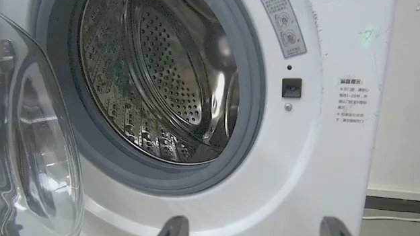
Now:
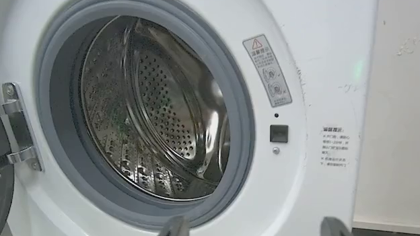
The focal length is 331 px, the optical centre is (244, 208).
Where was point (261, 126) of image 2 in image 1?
[272, 80]
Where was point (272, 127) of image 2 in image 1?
[285, 81]
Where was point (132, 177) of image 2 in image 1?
[137, 142]
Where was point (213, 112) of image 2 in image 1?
[219, 74]
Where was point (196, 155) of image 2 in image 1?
[202, 121]
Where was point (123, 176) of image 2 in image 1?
[127, 140]
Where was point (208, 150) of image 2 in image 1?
[214, 115]
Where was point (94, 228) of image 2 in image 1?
[99, 193]
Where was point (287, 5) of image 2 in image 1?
out of view
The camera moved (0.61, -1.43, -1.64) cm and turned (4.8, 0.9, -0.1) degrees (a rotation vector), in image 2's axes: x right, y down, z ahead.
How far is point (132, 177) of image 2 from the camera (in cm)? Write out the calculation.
Match in image 1: (137, 142)
Lens distortion: small
Without the rotation = (137, 142) rotated by (-4.8, -0.9, 0.1) degrees = (133, 170)
Shift in y = 170 − 177 = -7 px, too small to triangulate
Estimated depth ≈ 62.1 cm
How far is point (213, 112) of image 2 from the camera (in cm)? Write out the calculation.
Match in image 1: (219, 74)
Lens distortion: small
Without the rotation = (219, 74) rotated by (-4.8, -0.9, 0.1) degrees = (215, 105)
Shift in y = 105 − 112 = -7 px, too small to triangulate
Estimated depth ≈ 78.3 cm
